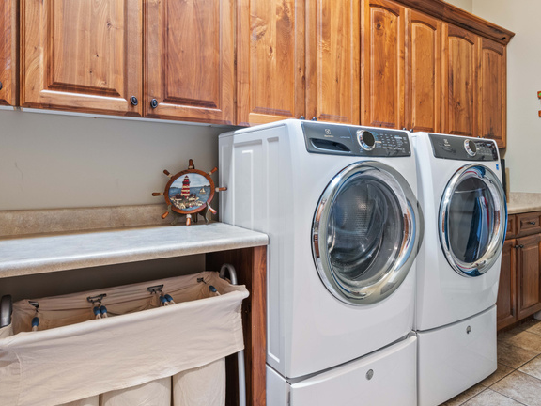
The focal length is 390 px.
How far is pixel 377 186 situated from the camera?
1584mm

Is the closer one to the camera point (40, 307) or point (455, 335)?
point (40, 307)

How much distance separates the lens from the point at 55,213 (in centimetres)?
178

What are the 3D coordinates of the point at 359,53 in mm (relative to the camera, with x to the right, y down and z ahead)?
(512, -845, 2119)

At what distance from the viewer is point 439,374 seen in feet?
5.83

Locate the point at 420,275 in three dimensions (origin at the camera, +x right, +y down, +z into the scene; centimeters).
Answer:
(68, 32, 169)

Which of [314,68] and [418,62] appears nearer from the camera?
[314,68]

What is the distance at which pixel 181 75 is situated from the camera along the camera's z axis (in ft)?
5.45

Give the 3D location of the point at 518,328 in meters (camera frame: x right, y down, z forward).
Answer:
(1.80, 0.90, 2.62)

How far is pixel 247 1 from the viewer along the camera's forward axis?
5.81ft

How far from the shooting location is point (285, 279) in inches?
55.6

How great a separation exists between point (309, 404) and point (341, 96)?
1.47 metres

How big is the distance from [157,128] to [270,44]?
672 millimetres

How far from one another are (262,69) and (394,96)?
898 millimetres

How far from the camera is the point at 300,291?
1.37 m

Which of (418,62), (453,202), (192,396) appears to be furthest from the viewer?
(418,62)

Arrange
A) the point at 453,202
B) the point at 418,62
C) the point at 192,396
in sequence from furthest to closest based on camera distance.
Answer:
the point at 418,62 > the point at 453,202 > the point at 192,396

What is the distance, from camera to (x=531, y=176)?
2.77 metres

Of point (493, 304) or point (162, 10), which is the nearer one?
point (162, 10)

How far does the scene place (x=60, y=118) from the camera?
1792 millimetres

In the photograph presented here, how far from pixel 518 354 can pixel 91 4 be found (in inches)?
111

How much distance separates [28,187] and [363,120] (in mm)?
1587

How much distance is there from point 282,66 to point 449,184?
97 centimetres
